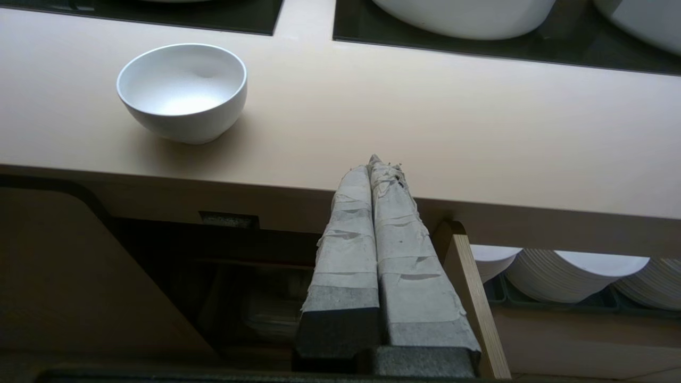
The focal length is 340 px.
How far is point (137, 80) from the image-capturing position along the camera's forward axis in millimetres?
330

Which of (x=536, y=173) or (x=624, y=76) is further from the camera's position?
(x=624, y=76)

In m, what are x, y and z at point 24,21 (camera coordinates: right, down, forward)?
(-0.433, -0.232, 0.461)

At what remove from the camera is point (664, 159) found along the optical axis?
0.400 metres

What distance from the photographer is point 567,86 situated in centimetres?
47.2

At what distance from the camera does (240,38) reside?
47.7cm

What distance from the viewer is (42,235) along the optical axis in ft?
1.374

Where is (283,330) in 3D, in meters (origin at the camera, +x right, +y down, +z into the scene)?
(-0.163, 0.378, 0.932)

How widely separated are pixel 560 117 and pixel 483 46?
0.543 ft

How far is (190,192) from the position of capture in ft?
1.124

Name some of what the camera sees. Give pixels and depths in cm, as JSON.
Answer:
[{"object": "cabinet", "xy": [175, 265], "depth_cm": 59.4}]

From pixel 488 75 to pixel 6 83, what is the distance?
1.940 feet

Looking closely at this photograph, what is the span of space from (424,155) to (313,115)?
13.3cm

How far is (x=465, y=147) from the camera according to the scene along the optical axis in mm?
383

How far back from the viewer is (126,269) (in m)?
0.495

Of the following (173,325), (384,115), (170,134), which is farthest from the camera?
(173,325)

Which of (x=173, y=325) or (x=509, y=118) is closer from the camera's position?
(x=509, y=118)

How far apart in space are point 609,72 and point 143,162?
63.2 cm
